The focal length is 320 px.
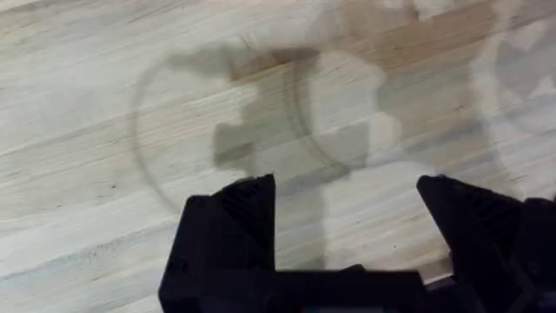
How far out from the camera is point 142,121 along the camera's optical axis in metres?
0.372

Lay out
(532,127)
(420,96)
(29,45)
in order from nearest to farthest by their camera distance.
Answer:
(29,45) → (420,96) → (532,127)

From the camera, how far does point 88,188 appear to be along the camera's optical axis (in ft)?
1.250

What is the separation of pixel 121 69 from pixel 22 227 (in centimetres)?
22.7

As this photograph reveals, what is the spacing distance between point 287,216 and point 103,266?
243 mm

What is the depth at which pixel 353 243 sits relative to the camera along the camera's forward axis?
438 mm

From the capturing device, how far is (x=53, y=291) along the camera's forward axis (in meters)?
0.404

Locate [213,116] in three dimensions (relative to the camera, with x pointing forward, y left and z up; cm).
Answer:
(38.0, 7.5, 5.1)

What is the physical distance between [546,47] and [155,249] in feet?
1.864

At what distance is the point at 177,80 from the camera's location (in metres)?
0.366

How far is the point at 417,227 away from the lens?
0.444 metres

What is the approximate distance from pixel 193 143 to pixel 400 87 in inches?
10.49

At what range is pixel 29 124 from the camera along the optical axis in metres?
0.358

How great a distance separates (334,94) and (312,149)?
0.240ft

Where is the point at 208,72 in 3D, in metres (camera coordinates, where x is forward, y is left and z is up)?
(0.368, 0.078, 0.101)

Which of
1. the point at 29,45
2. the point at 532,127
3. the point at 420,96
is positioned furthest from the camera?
the point at 532,127

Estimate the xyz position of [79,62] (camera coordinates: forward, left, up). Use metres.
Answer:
(0.351, 0.217, 0.108)

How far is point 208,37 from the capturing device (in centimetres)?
36.1

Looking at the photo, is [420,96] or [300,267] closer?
[420,96]

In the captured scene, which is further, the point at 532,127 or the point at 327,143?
the point at 532,127

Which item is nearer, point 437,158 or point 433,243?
point 437,158

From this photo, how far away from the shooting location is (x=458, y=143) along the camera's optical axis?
0.423 meters

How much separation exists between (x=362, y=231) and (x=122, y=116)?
0.340 m
